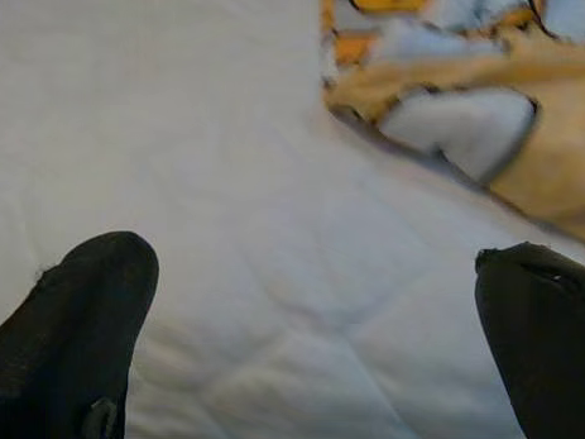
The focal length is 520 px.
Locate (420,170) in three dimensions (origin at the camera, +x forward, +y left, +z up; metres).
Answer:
(0.399, -0.098, 0.038)

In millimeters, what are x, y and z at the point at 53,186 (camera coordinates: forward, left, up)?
(434, 205, 28)

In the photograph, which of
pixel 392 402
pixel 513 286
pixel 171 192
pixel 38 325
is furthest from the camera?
pixel 171 192

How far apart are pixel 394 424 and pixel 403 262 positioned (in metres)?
0.107

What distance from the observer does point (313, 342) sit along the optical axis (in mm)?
343

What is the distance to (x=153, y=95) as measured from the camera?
0.516 metres

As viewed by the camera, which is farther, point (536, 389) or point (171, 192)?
point (171, 192)

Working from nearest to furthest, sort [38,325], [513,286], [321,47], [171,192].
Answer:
[38,325] < [513,286] < [171,192] < [321,47]

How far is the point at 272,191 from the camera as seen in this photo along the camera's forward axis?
1.329ft

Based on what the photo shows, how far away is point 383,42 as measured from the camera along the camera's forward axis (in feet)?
1.307

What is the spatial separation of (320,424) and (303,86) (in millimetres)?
309

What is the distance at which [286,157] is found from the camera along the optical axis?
1.414ft

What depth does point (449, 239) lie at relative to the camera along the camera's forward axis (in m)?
0.359

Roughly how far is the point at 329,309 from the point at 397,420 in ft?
0.276

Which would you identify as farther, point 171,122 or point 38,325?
point 171,122

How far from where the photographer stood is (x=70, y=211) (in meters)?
0.413

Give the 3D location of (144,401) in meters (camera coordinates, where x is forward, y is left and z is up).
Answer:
(0.359, 0.105, -0.129)

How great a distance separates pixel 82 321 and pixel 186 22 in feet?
2.044

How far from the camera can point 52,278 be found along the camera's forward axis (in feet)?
0.257

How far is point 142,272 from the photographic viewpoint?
94 millimetres

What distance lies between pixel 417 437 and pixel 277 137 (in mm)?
260

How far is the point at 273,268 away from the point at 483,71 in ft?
0.688
